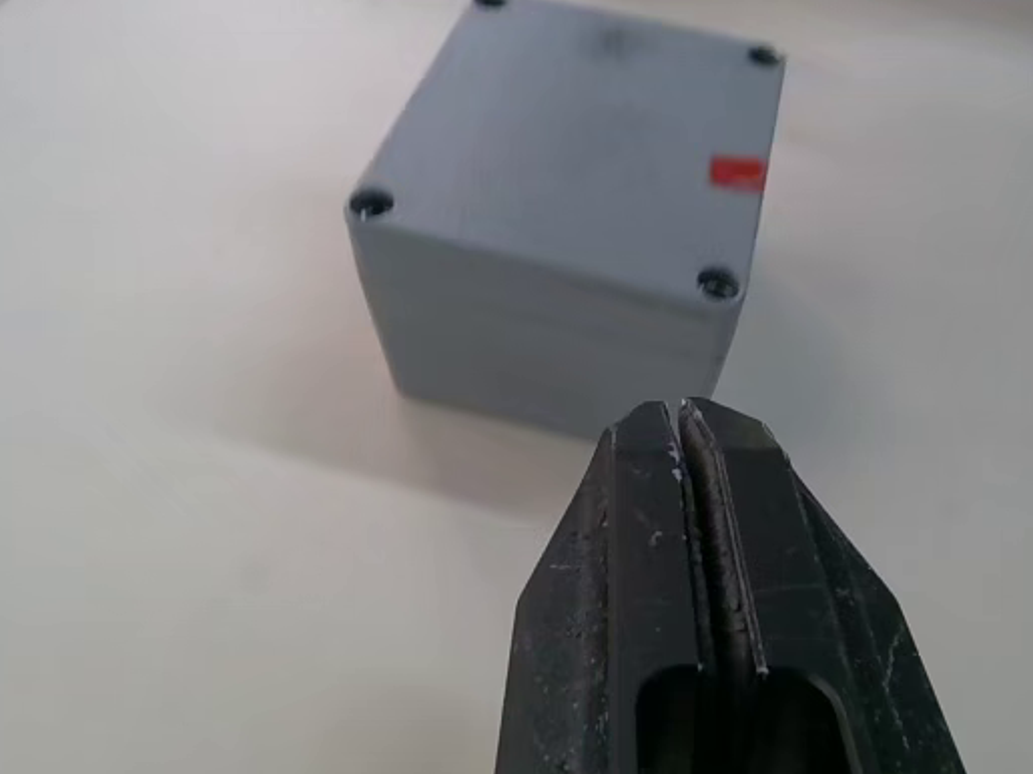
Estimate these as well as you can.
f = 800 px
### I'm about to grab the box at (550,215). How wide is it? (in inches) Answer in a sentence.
To fit around the box at (550,215), the fingers should spread 2.8 inches.

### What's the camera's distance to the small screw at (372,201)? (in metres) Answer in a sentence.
Seen from the camera, the small screw at (372,201) lies at a depth of 0.141 metres.

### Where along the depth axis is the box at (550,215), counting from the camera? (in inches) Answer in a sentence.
The range from the camera to the box at (550,215) is 5.4 inches.

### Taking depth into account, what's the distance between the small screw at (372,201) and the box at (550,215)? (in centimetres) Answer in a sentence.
As the crow flies, the small screw at (372,201) to the box at (550,215) is 3.2 centimetres.

